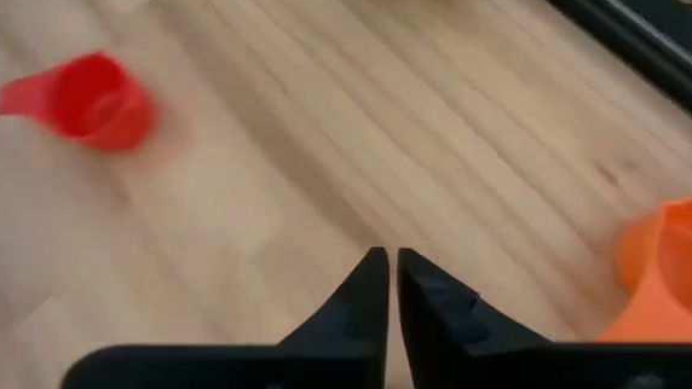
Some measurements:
[request] How much depth separates the spot at pixel x=230, y=295 from the spot at pixel x=1, y=122, in centimeters?
[reply] 6.5
[request] Need depth of the spot at pixel x=240, y=46 from the camera. Report lengths in centimeters.
[reply] 36.6
[request] Find the distance between the spot at pixel x=32, y=237 and the camera. Report lengths in centimeters.
[reply] 34.1
[request] Quick one: depth of the spot at pixel x=114, y=38, in centimeters?
[reply] 38.5
[request] Can you tell how far the spot at pixel x=149, y=24 is from the camera, in centimeters?
[reply] 38.4
[request] What distance separates the spot at pixel x=240, y=46 from the spot at pixel x=1, y=122, in centimeters?
[reply] 23.6
[request] Could you estimate how far the spot at pixel x=315, y=110 is from the camera, in centimeters?
[reply] 34.1
